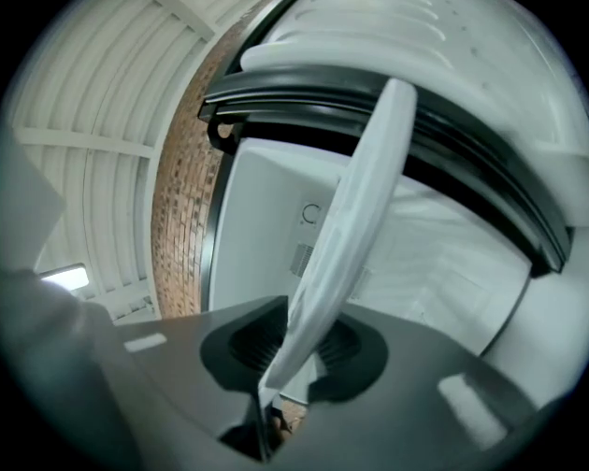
Which is nearer in depth, the spot at (280, 216) or the spot at (215, 292)? Answer: The spot at (215, 292)
Which is the more faraway one, the spot at (232, 166) or the spot at (223, 121)? Answer: The spot at (232, 166)
In terms of distance from the camera, does the spot at (199, 199) exceed the spot at (167, 239)? Answer: No
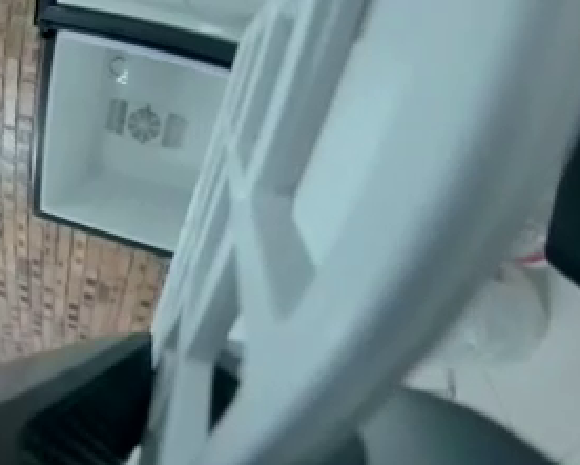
Which is nearer in depth, the spot at (190, 139) or the spot at (104, 224)? Answer: The spot at (104, 224)
Which is the more faraway one, the spot at (51, 3) or the spot at (36, 175)? Answer: The spot at (36, 175)
In terms of distance from the camera, does the spot at (139, 28) exceed the spot at (154, 99)? Answer: No
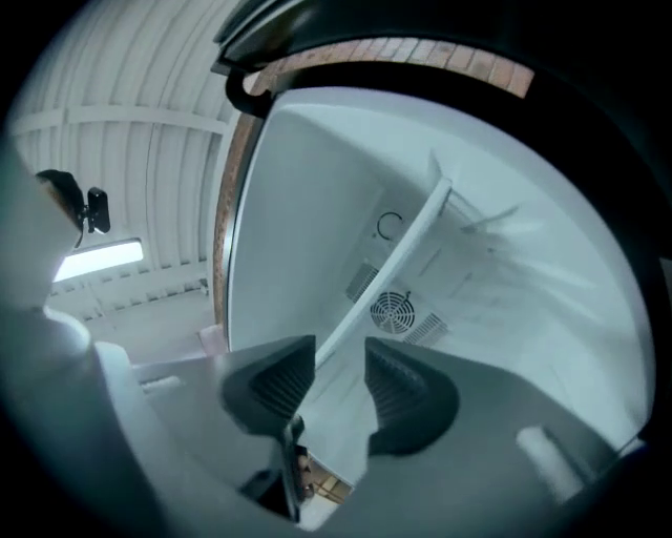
Which is the more faraway one, the spot at (473, 336) or the spot at (210, 178)? Answer: The spot at (210, 178)
In terms of distance from the camera, does the spot at (328, 211) exceed the spot at (377, 231)? Answer: No
